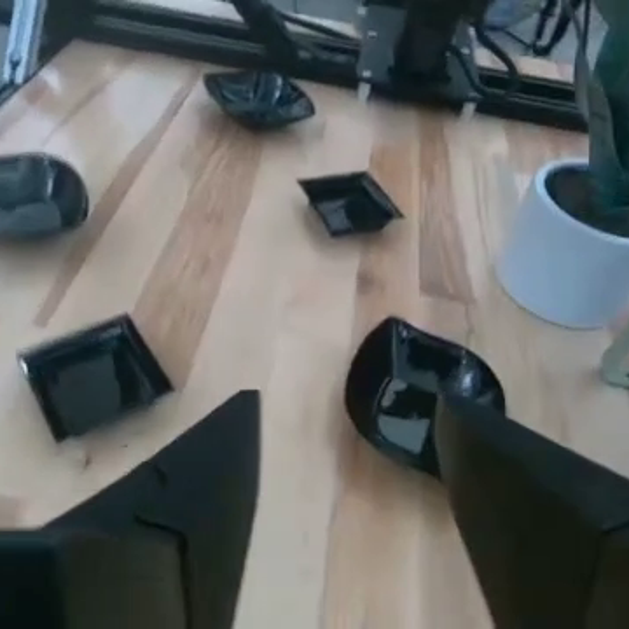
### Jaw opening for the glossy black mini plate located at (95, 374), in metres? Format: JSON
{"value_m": 0.061}

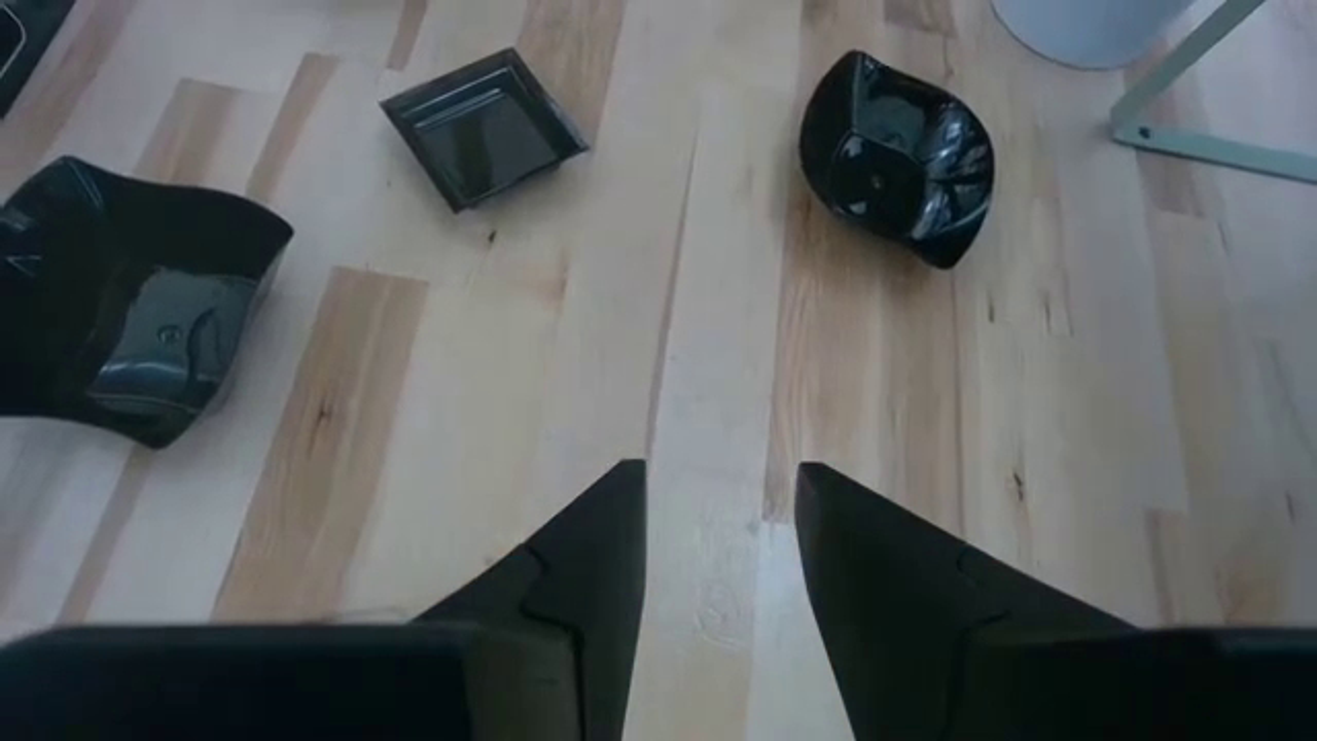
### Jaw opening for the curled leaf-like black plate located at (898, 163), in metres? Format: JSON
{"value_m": 0.085}

